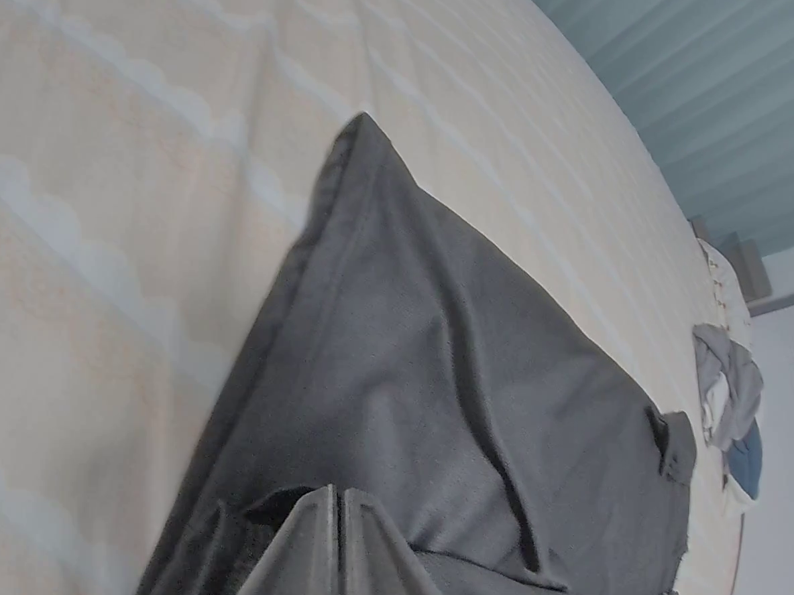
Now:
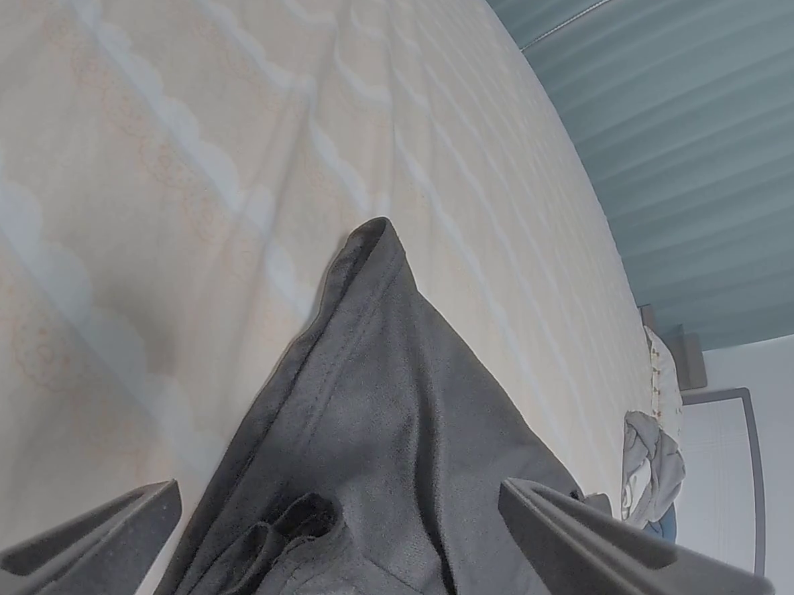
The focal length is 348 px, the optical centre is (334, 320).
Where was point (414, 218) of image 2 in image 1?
[408, 127]
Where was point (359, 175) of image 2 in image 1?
[339, 93]
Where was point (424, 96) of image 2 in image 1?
[398, 18]
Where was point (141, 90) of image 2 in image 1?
[107, 59]
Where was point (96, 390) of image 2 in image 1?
[91, 315]
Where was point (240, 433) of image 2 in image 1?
[243, 344]
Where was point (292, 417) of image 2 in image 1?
[299, 322]
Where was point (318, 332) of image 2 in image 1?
[315, 236]
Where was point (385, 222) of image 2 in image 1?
[363, 115]
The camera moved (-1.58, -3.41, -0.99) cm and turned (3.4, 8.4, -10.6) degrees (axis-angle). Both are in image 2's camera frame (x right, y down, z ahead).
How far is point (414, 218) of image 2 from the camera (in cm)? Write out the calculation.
Match in image 1: (408, 127)
Lens distortion: too large to triangulate
Depth ~ 22.0 cm
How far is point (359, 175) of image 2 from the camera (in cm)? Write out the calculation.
Match in image 1: (339, 93)
Lens distortion: too large to triangulate
Depth ~ 19.5 cm
